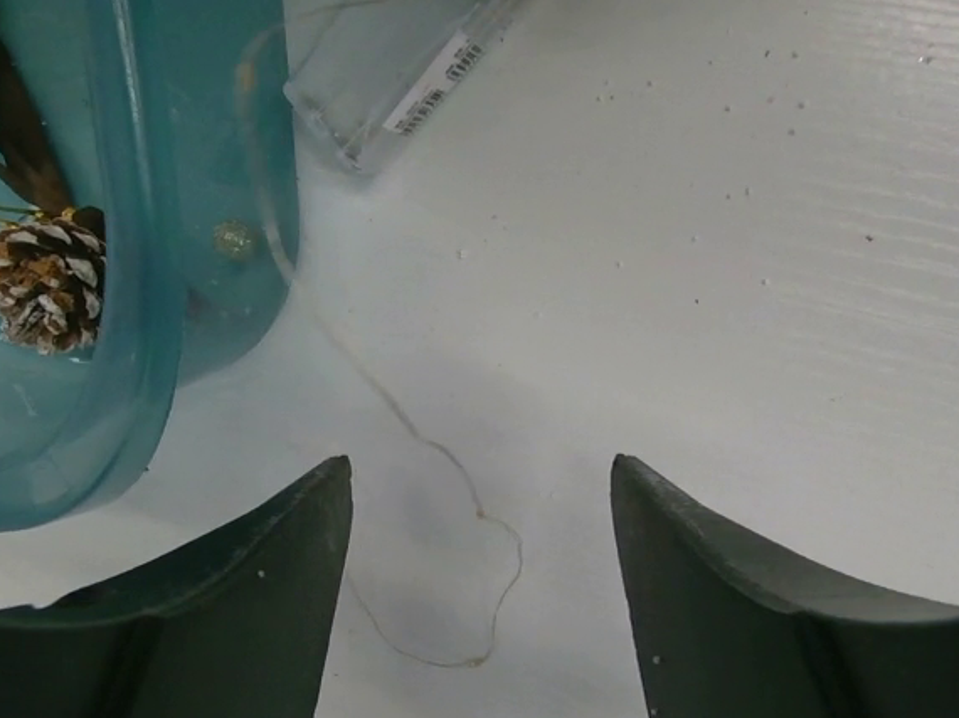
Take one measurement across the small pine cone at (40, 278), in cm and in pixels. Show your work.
Actual size ≈ 4.4 cm
Edge pixels: (40, 219), (40, 352)
Apparent size = 352 − 219 = 133 px
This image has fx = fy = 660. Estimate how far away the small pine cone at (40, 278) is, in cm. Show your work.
Depth = focal length × actual size / apparent size = 660 × 4.4 / 133 = 21.8 cm
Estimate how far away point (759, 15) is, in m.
0.15
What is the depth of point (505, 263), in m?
0.19
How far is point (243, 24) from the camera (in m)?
0.20
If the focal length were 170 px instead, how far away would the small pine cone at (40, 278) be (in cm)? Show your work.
Depth = focal length × actual size / apparent size = 170 × 4.4 / 133 = 5.6 cm
